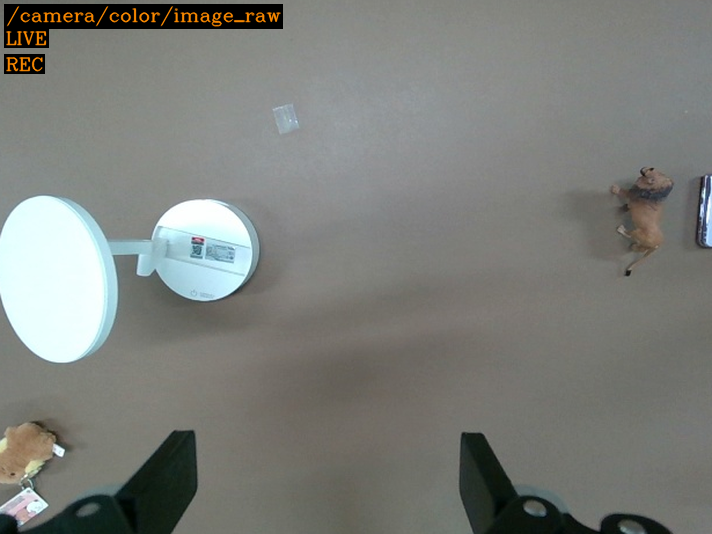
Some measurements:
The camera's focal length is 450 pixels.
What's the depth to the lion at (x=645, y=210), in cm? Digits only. 49.5
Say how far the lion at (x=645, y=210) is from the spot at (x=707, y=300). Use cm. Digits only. 16.9
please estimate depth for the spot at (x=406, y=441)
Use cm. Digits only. 58.3
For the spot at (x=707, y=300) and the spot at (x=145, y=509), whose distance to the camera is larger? spot at (x=707, y=300)
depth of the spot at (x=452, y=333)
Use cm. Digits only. 56.1
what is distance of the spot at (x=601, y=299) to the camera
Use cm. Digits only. 55.4
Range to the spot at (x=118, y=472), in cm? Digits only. 59.3
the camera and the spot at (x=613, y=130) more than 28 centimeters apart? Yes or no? Yes
